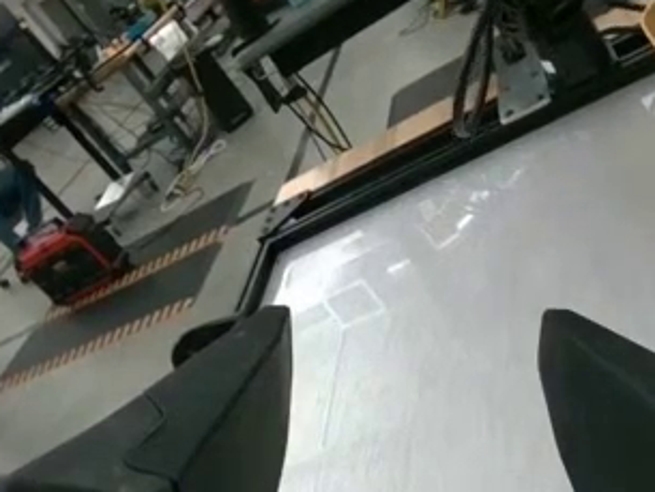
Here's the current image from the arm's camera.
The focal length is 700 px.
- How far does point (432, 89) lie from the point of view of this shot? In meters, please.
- 3.054 meters
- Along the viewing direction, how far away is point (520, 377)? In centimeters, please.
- 42.5 centimeters
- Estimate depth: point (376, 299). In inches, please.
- 23.0 inches
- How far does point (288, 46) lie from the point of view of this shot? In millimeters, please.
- 972 millimeters
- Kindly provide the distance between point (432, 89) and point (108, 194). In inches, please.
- 93.0 inches
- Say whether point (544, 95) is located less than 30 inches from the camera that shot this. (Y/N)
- Y
